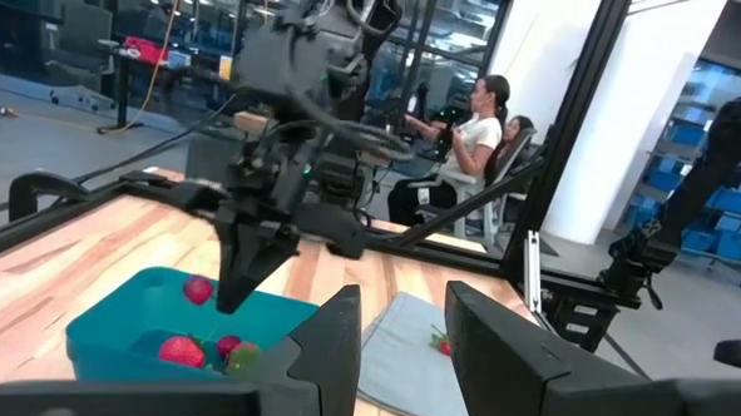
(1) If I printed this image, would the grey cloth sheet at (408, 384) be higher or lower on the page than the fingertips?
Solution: lower
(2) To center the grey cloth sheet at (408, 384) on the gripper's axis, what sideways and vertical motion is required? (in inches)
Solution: 1.4 inches right, then 9.6 inches down
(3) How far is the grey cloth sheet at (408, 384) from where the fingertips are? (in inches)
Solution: 13.8 inches
